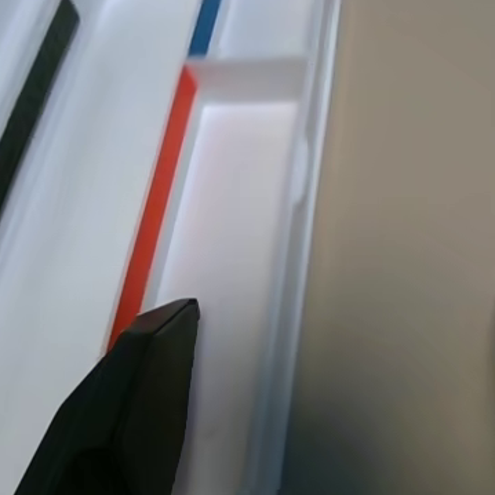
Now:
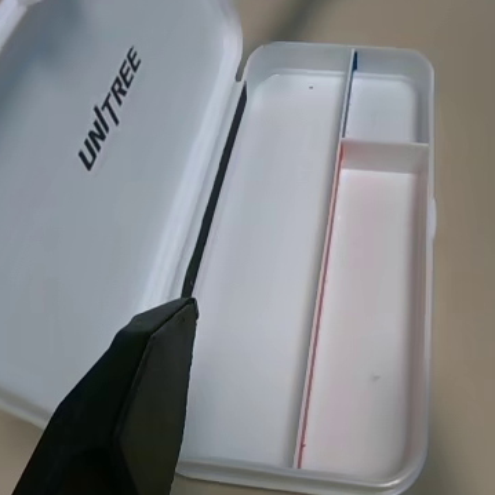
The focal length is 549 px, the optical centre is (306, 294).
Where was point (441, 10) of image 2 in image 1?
out of view
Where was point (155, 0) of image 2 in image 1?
out of view
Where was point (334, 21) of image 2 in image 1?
out of view
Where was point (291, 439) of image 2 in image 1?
out of view
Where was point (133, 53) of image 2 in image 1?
out of view
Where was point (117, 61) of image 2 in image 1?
out of view
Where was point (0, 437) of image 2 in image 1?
out of view
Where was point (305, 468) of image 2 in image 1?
out of view
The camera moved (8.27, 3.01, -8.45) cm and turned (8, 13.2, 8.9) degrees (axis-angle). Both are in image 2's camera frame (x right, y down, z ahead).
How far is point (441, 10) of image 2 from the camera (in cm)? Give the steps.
Same point in image 1: out of view, so can't triangulate
Depth by eye ≈ 29.5 cm
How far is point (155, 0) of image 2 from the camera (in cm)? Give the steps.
Same point in image 1: out of view, so can't triangulate
Depth by eye ≈ 19.2 cm
